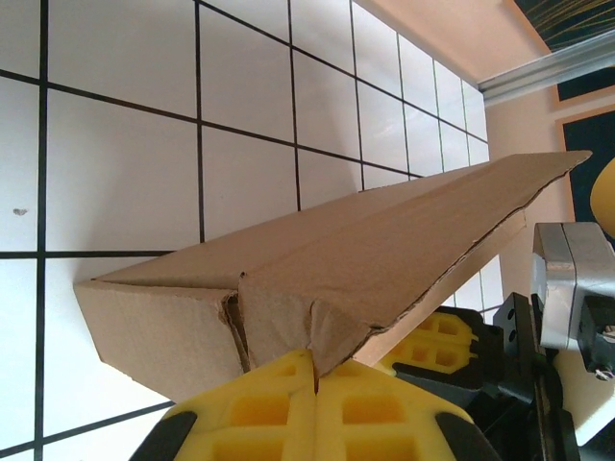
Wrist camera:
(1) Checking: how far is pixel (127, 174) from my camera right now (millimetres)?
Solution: About 248 mm.
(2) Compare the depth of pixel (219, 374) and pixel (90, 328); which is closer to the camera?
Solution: Pixel (219, 374).
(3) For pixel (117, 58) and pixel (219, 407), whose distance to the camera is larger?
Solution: Pixel (117, 58).
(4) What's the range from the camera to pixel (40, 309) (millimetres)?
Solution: About 208 mm.
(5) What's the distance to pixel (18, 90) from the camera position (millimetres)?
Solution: About 211 mm.
